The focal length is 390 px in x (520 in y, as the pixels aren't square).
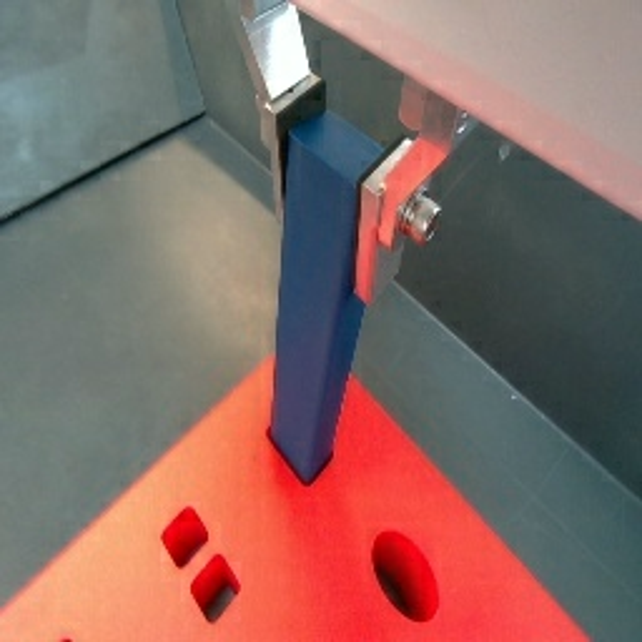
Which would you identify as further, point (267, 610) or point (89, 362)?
point (89, 362)

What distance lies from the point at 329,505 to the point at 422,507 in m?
0.05

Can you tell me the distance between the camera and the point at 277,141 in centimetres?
12.7

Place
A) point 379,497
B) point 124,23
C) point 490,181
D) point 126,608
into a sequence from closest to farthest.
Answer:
point 126,608
point 379,497
point 490,181
point 124,23

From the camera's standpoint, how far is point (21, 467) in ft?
0.82

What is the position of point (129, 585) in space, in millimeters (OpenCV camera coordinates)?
(-86, 93, 180)

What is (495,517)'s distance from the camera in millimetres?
265

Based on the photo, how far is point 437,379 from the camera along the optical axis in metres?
0.32

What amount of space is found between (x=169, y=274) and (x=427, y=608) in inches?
10.78

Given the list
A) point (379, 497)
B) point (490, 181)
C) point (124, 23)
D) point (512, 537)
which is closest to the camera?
point (379, 497)

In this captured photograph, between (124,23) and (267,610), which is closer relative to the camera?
(267,610)

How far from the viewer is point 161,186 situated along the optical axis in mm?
399

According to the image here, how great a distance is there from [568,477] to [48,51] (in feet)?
1.75

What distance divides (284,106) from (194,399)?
203 millimetres

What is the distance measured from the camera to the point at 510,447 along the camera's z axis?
0.960ft

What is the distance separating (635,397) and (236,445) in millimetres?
269

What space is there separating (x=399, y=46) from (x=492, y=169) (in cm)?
23.9

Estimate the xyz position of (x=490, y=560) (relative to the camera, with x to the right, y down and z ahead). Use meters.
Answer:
(0.092, 0.094, 0.202)

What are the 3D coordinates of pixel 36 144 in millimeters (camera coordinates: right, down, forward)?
(-266, -127, 371)

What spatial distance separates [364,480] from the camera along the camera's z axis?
0.21 m

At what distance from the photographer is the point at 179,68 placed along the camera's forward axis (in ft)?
1.46

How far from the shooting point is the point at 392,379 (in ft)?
1.02

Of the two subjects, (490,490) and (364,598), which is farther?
(490,490)
